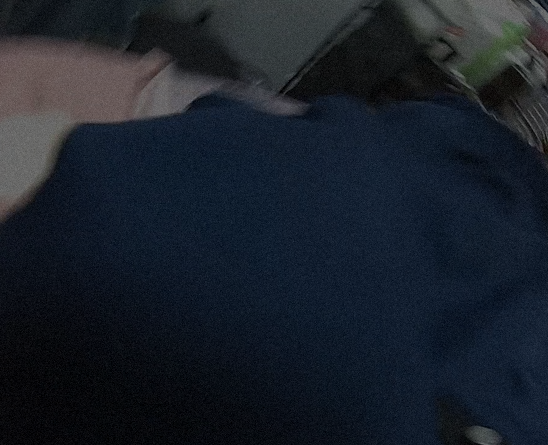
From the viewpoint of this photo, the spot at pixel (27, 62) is 9.9 in away.
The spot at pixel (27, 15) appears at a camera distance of 17.7 in.
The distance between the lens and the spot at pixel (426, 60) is 21.6 in.
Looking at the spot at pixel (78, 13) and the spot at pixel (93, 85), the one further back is the spot at pixel (78, 13).
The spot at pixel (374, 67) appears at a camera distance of 25.1 in.
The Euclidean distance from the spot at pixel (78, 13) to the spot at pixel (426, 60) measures 23.8 in.
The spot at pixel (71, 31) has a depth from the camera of 21.6 in.
